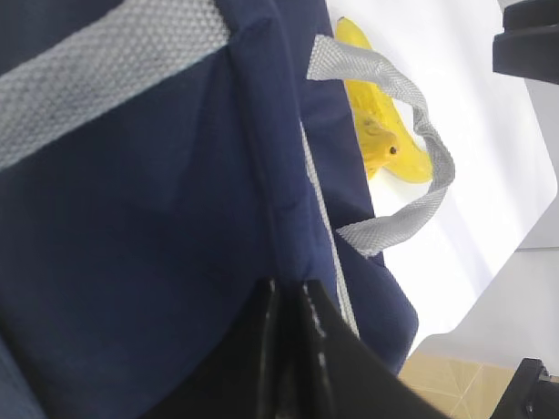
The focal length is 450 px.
**Question:** Please identify which of the surface at <488, 113> and the surface at <403, 180> is nearest the camera.
**Answer:** That's the surface at <403, 180>.

**Question:** Find the depth of the surface at <303, 372>. (in m)
**Answer:** Somewhere near 0.093 m.

**Question:** Estimate how far from the lens the surface at <421, 239> is. (in m)
**Answer:** It's 0.472 m away.

**Question:** Farther one, the surface at <408, 286> or the surface at <234, 336>?
**Answer:** The surface at <408, 286> is farther.

**Question:** If I'm looking through this camera, how far away is the surface at <336, 359> (m)?
**Answer:** Approximately 0.080 m.

